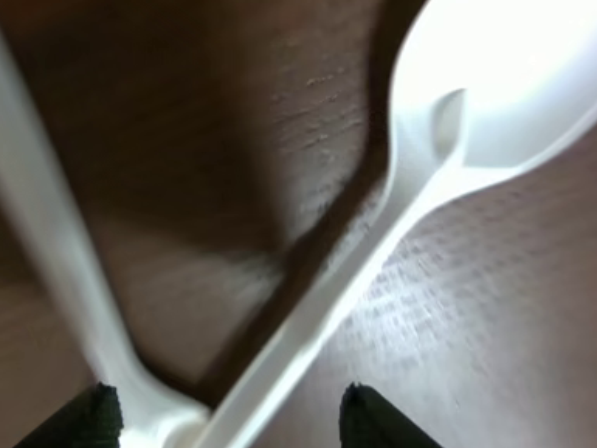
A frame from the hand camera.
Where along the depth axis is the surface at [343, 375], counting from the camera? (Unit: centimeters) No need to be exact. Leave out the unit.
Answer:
13
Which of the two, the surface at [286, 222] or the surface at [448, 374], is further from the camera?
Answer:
surface at [448, 374]
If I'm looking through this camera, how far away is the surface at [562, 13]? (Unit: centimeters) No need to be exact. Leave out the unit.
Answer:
10
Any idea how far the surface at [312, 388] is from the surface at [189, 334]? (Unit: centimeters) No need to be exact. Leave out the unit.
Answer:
3
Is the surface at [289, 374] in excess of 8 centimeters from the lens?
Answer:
yes
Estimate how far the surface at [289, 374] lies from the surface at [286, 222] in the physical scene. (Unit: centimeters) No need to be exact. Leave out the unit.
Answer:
4
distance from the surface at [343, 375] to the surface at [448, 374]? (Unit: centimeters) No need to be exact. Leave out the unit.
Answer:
3
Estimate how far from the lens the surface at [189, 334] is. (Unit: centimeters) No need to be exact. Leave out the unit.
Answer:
12
